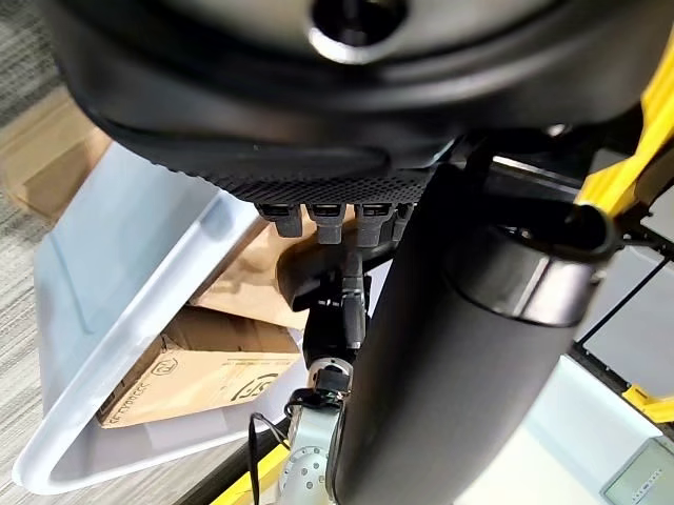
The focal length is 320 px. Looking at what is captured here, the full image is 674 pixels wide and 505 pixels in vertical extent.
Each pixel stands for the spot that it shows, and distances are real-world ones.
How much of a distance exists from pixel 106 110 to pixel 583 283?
0.080 metres

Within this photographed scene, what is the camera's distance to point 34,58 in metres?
0.433

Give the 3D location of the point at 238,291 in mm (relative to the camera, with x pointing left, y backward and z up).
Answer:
(145, -409, -33)

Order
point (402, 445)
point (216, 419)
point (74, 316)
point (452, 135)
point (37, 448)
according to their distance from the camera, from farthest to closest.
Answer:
point (216, 419), point (74, 316), point (37, 448), point (402, 445), point (452, 135)

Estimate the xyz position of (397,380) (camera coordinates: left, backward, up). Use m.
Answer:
(-0.010, -0.067, -0.024)

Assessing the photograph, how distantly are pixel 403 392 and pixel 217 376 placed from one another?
41.8cm

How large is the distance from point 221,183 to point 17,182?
47.5cm

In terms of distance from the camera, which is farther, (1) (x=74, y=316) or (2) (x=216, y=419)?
(2) (x=216, y=419)

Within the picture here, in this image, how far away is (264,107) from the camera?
0.154 ft

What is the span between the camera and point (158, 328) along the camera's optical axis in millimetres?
272

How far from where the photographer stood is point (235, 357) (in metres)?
0.416

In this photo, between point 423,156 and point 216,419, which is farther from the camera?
point 216,419

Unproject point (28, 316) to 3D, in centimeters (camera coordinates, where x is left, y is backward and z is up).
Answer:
(65.5, -64.0, -10.0)

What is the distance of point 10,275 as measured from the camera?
577mm

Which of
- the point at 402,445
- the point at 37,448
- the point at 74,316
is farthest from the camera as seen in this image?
the point at 74,316

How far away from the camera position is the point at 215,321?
16.24 inches

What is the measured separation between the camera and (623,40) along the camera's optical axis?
35 millimetres

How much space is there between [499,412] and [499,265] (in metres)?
0.032

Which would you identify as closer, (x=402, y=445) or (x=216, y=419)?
(x=402, y=445)

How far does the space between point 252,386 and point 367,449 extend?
18.82 inches

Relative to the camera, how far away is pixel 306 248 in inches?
16.04

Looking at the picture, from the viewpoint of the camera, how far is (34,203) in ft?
1.277

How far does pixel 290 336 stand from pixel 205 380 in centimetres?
14.6
